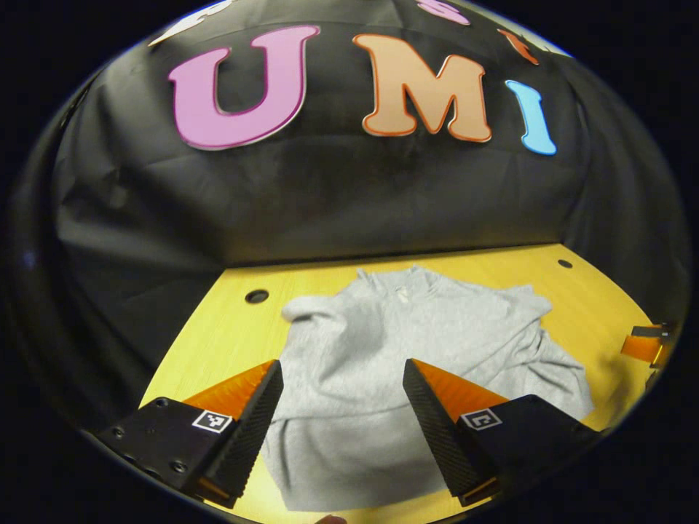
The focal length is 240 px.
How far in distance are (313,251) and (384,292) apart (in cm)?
20.9

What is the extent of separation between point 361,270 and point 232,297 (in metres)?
0.300

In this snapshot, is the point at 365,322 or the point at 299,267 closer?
the point at 365,322

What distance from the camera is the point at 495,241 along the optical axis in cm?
56.3

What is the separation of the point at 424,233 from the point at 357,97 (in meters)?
0.380

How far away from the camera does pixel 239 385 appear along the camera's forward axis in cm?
9.6

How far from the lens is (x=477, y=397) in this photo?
81 mm

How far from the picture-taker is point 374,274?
0.496m

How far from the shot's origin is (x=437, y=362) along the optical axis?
0.874 feet

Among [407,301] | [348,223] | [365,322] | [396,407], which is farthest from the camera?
[348,223]

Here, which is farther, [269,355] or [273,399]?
[269,355]

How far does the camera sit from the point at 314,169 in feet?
1.367

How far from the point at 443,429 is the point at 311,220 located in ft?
1.544

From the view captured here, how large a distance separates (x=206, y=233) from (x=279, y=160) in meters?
0.258

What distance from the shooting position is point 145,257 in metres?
0.425

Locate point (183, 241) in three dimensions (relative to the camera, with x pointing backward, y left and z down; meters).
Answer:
(-0.459, 0.403, -0.059)

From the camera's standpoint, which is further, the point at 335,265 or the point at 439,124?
the point at 335,265

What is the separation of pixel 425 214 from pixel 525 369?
0.415 meters

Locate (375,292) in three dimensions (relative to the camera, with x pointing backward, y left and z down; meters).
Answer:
(-0.426, -0.048, 0.064)

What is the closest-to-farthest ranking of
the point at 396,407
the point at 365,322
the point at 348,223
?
the point at 396,407 → the point at 365,322 → the point at 348,223

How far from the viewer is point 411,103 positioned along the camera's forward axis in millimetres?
347

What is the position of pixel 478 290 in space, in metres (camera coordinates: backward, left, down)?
(-0.393, -0.246, 0.059)

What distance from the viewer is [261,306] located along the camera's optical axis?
445 mm
